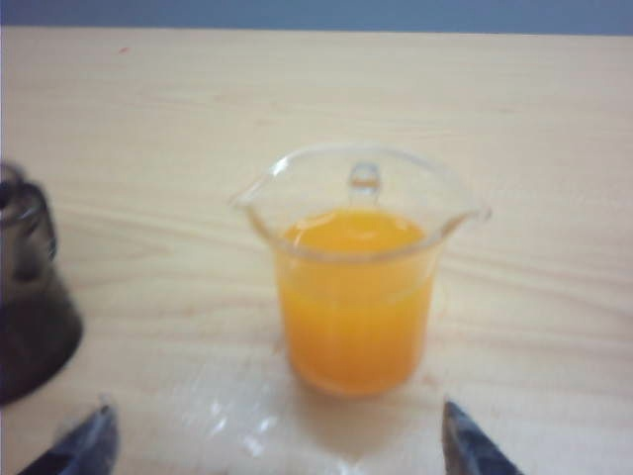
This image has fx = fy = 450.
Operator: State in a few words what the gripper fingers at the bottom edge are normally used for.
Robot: Grasping and holding objects
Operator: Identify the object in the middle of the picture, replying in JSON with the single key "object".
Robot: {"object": "clear cup"}
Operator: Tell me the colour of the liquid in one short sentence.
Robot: The liquid is orange.
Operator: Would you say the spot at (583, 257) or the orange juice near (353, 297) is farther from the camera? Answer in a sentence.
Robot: The spot at (583, 257) is further away.
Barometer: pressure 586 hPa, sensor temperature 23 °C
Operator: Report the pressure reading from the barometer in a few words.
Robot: 586 hPa
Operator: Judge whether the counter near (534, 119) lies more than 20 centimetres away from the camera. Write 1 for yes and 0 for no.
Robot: 1
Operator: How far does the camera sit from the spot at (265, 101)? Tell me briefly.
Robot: Somewhere near 35.1 centimetres.
